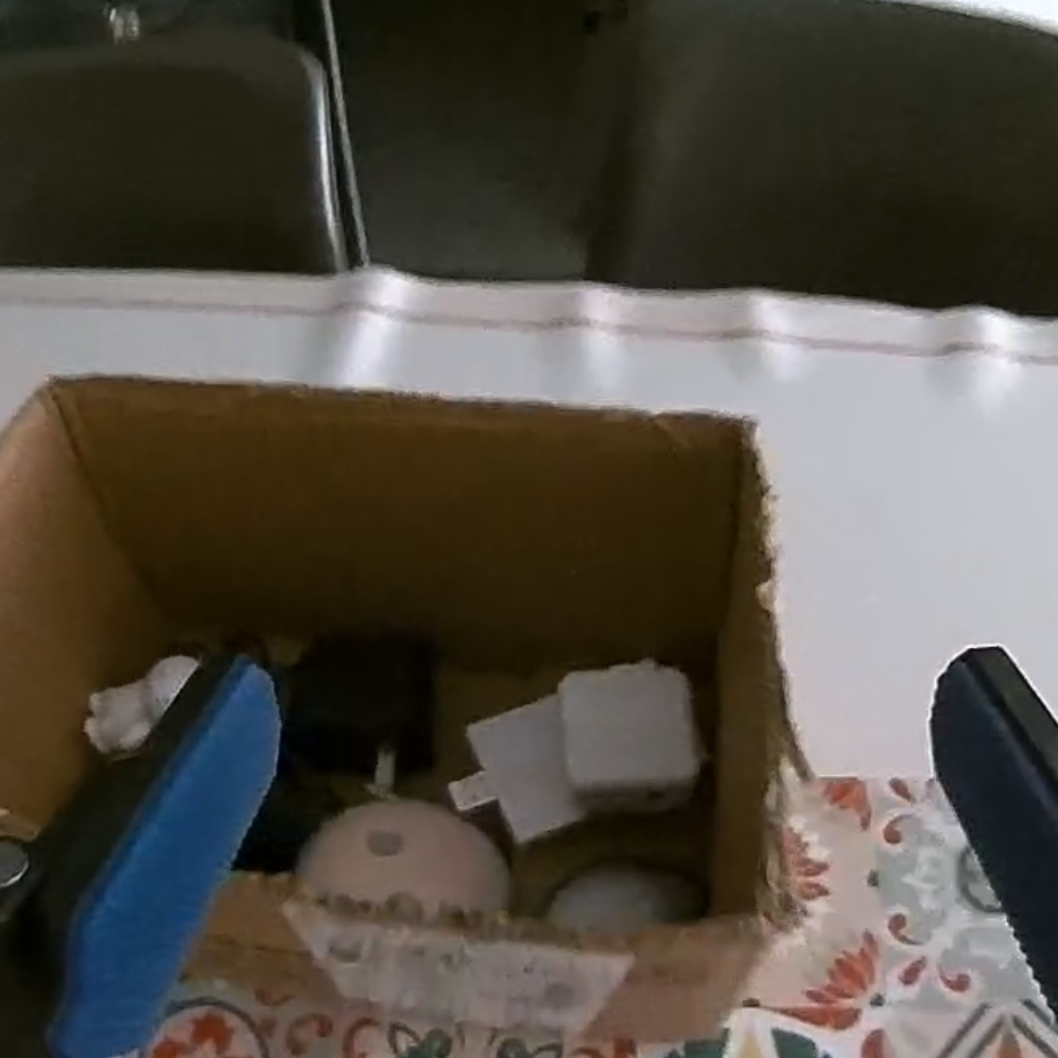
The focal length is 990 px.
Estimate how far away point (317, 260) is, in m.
0.63
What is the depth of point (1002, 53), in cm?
65.4
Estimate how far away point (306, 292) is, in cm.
58.6
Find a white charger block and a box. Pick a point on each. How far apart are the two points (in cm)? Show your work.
White charger block: pixel (629, 722), depth ≈ 31.5 cm
Box: pixel (140, 520), depth ≈ 33.4 cm
Difference in the image plane ≈ 19.0 cm
Depth difference = 33.4 − 31.5 = 1.9 cm
Distance = √(difference in the image plane² + depth difference²) = √(19.0² + 1.9²) = 19.1 cm
